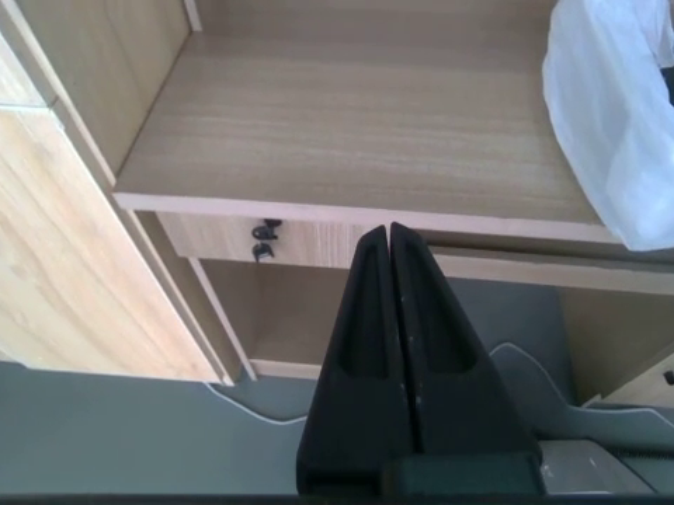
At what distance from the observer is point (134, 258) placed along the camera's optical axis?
2.085 ft

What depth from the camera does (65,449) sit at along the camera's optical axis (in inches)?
40.67

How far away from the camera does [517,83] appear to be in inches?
24.85

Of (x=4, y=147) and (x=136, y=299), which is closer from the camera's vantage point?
(x=4, y=147)

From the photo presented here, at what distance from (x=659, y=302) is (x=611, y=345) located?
185 mm

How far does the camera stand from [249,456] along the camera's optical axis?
3.354ft

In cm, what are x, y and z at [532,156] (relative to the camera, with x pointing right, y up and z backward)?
(23.4, 11.5, -55.0)

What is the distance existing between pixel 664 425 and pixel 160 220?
1177mm

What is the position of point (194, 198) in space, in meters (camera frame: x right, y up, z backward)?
(-0.160, 0.060, -0.518)

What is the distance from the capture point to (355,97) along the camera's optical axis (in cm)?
61.0

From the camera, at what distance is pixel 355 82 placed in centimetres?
63.1

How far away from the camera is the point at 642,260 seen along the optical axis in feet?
1.915

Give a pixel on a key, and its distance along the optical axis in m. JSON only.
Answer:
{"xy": [264, 241], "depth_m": 0.588}

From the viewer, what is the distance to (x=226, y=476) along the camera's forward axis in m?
0.999

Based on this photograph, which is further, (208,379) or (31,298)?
(208,379)

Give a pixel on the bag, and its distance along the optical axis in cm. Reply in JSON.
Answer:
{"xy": [631, 126], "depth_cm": 42.1}

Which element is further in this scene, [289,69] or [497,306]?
[497,306]

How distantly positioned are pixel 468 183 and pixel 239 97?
1.040 ft

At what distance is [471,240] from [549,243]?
9.6 centimetres
